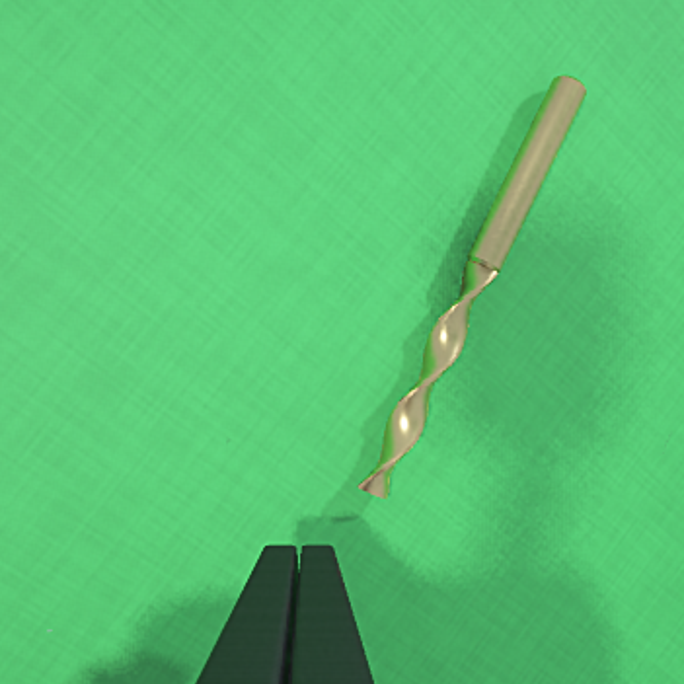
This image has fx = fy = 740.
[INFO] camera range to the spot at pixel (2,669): 14.2 centimeters.
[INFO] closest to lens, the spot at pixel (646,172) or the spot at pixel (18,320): The spot at pixel (18,320).
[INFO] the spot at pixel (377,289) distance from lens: 15.3 centimeters.
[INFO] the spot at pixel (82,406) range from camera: 14.1 centimeters.
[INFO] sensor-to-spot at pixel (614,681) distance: 17.4 centimeters.
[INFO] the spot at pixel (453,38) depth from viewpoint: 15.3 centimeters.
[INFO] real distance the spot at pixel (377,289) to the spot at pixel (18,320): 6.9 centimeters.
